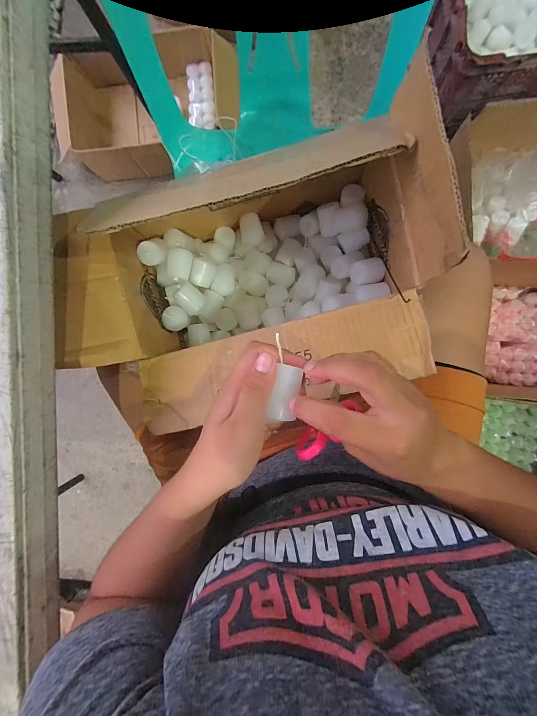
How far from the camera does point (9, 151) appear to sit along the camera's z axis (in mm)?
252

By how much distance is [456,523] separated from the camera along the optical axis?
218 millimetres

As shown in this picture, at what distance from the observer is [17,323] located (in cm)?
25.9

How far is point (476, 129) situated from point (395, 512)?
29.07 inches

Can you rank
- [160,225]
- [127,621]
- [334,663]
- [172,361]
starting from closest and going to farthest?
[334,663], [127,621], [172,361], [160,225]

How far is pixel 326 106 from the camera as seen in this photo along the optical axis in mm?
915

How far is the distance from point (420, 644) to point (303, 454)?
0.398 feet

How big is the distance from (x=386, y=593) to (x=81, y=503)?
1161 millimetres

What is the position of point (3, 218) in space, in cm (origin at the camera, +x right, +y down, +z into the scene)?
(-22.3, -11.7, 25.0)

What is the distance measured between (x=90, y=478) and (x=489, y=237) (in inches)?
54.24

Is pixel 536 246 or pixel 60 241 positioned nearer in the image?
pixel 60 241

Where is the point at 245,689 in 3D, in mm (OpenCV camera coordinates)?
(-12, 176, 158)

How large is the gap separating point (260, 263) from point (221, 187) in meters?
0.20

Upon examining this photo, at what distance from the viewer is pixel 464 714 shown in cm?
14.1

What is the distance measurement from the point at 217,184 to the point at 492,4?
86.6 cm

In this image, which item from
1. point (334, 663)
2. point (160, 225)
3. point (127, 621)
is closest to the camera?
point (334, 663)

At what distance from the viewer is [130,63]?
419 mm

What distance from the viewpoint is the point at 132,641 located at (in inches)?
8.20

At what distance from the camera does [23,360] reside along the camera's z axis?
26.3cm

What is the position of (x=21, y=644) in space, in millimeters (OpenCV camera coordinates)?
(-222, 258, 267)

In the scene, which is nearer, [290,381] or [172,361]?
[290,381]

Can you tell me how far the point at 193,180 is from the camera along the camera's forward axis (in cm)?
35.4

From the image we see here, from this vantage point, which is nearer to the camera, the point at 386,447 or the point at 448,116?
the point at 386,447
